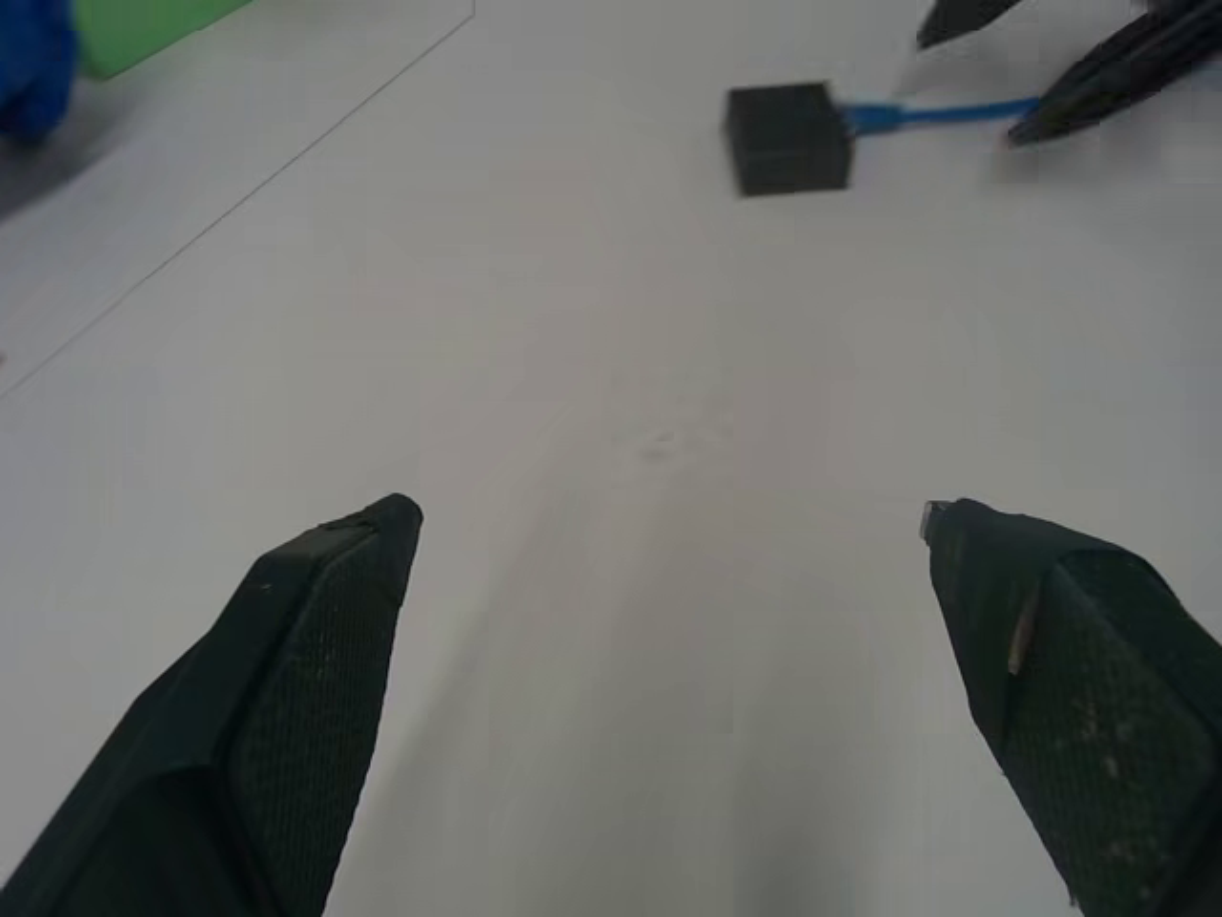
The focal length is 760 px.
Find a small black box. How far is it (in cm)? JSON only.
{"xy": [787, 132], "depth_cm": 29.6}
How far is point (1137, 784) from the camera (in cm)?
6.1
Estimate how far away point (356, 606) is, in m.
0.08
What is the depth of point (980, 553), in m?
0.09
